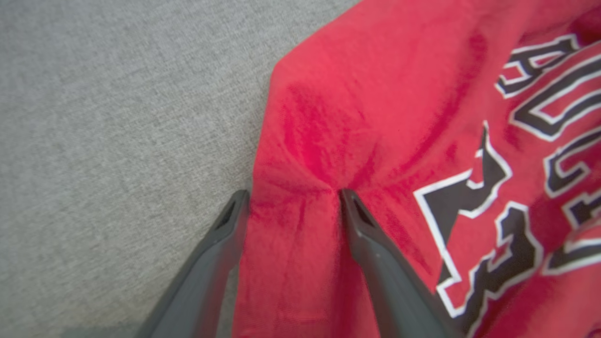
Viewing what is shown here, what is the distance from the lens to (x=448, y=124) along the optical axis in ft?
0.328

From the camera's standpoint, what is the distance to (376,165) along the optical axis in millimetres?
96

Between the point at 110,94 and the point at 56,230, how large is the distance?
56 mm

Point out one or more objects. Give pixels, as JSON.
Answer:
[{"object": "red cloth", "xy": [376, 118]}]

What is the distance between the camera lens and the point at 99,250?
82mm

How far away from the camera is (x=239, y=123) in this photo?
0.097 metres

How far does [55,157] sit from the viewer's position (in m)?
0.086

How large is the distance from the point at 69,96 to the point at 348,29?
122 mm

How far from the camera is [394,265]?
6.6cm

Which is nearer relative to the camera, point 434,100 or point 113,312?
point 113,312

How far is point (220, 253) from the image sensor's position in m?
0.071

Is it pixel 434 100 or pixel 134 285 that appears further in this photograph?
pixel 434 100

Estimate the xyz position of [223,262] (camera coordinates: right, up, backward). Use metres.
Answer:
(-0.024, -0.031, -0.072)

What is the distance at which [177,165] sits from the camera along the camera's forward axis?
9.1 cm

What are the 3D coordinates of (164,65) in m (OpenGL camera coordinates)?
(-0.059, 0.043, -0.098)

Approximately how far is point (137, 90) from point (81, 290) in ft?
0.258

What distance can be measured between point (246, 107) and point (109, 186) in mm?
61
